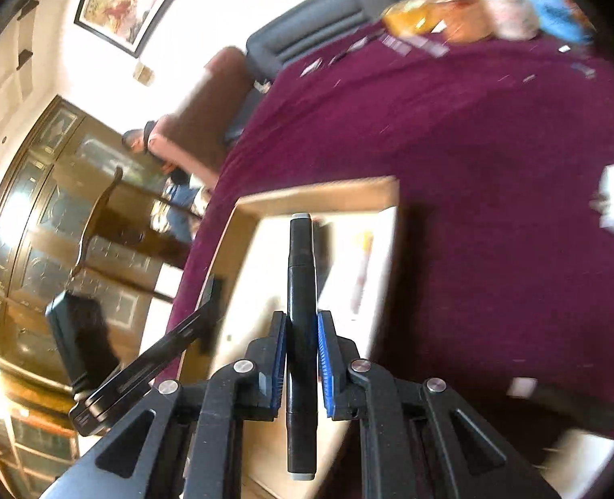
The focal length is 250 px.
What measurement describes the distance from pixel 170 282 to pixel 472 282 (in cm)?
265.4

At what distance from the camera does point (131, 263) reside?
2.422 meters

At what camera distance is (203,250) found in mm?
369

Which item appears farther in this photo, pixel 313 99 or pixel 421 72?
pixel 313 99

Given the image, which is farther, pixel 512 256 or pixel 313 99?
pixel 313 99

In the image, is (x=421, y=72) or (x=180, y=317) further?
(x=180, y=317)

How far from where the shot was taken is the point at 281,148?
350mm

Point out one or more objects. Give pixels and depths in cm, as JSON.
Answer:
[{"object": "long black marker", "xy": [300, 264], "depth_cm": 12.9}]

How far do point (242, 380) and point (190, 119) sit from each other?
1.427 metres

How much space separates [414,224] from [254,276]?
17.4 cm

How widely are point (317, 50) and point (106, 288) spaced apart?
2967 mm

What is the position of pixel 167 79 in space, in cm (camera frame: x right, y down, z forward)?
(-126.7, -157.5, 161.3)

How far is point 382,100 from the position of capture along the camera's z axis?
25.7cm

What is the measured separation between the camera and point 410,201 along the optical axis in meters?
0.189

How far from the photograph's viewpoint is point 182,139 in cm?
109.8

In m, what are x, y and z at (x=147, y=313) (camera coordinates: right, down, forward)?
(-1.924, 0.768, 2.475)

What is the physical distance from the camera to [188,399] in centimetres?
6.2

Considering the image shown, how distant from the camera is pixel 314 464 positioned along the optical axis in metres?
0.077
